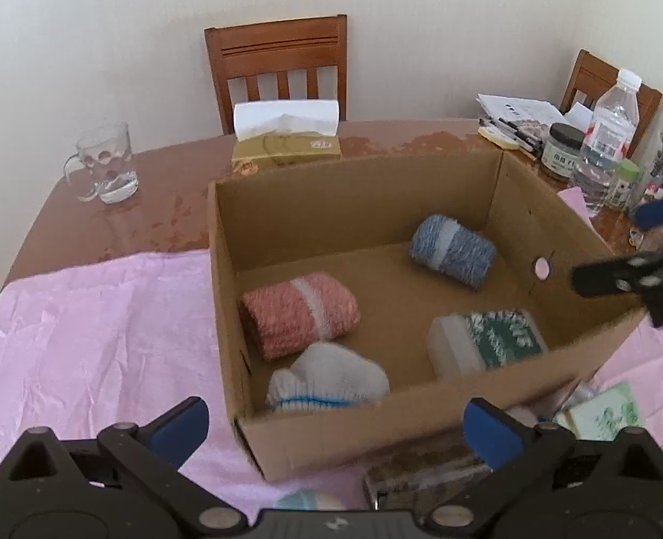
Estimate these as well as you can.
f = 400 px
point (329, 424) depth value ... 7 in
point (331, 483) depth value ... 9 in
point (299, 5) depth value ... 36 in
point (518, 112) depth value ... 41 in
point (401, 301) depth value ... 14 in
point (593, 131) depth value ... 16 in
